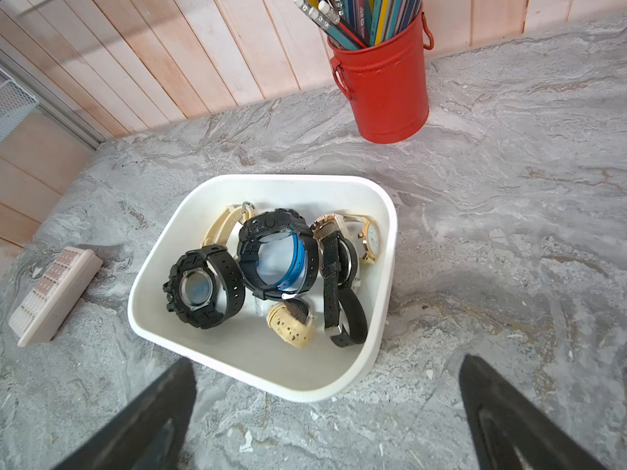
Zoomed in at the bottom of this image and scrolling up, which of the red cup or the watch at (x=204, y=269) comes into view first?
the watch
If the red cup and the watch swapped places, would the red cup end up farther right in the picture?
no
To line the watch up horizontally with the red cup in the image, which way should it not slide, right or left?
left
